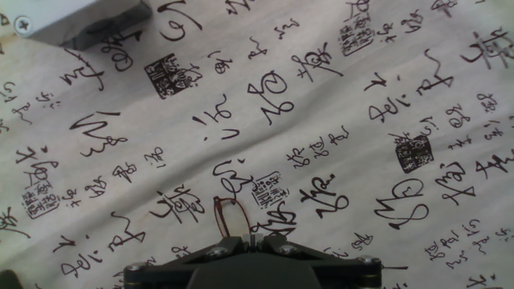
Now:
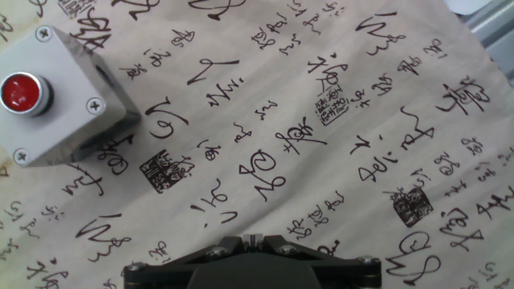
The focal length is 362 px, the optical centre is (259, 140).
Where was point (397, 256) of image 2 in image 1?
[389, 199]
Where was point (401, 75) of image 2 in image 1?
[434, 15]
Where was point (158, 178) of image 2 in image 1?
[163, 83]
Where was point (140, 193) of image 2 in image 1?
[142, 95]
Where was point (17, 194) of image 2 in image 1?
[11, 74]
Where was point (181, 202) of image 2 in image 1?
[183, 112]
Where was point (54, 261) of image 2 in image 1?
[45, 149]
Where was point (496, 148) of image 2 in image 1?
[509, 109]
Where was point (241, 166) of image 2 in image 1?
[250, 85]
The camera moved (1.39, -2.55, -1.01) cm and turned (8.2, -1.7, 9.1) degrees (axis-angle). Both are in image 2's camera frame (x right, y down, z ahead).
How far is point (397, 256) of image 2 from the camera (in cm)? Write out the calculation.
Match in image 1: (389, 199)
Lens distortion: small
Without the rotation = (389, 199) rotated by (-8.2, 1.7, -9.1) degrees = (418, 231)
Shift in y = 231 - 256 = -25 px
Pixels from centre = 231 - 140 = 91 px
Depth = (focal length · move down - pixels from centre · move ahead) / shift = (362 · (-2.55) - 91 · (-1.01)) / (-25) = (-923.1 - (-91.91)) / (-25) = -831.19 / (-25) = 33.2 cm
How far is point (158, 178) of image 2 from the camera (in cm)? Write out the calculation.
Match in image 1: (163, 83)
Lens distortion: small
Without the rotation = (163, 83) rotated by (-8.2, 1.7, -9.1) degrees = (172, 150)
Shift in y = 150 - 178 = -28 px
Pixels from centre = 150 - 140 = 10 px
Depth = (focal length · move down - pixels from centre · move ahead) / shift = (362 · (-2.55) - 10 · (-1.01)) / (-28) = (-923.1 - (-10.1)) / (-28) = -913 / (-28) = 32.6 cm
